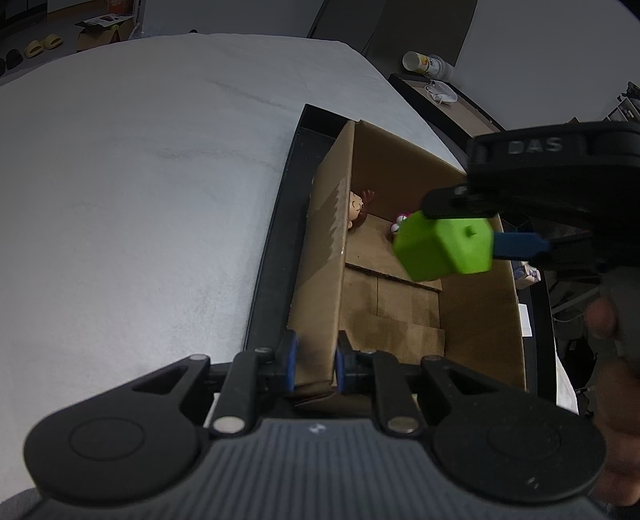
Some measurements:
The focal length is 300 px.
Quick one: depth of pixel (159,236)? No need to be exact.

Maybe 21 cm.

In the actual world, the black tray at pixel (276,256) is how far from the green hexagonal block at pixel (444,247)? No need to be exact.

roughly 13 cm

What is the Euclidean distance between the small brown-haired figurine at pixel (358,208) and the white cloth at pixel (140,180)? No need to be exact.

approx 19 cm

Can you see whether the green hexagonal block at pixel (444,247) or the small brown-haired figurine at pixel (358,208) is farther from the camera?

The small brown-haired figurine is farther.

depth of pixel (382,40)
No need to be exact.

Maybe 57 cm.

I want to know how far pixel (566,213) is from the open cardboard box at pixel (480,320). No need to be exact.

15 cm

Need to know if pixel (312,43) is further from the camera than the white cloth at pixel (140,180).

Yes.

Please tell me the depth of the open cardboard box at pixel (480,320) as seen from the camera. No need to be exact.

About 21 cm.

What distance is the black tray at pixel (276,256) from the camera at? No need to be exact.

I'd estimate 24 cm.

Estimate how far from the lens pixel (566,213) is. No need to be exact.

The camera is 8 cm from pixel (566,213).

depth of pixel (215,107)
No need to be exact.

The camera is 30 cm from pixel (215,107).

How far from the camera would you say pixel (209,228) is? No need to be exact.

Estimated at 23 cm.

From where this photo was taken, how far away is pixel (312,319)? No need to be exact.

15 cm.

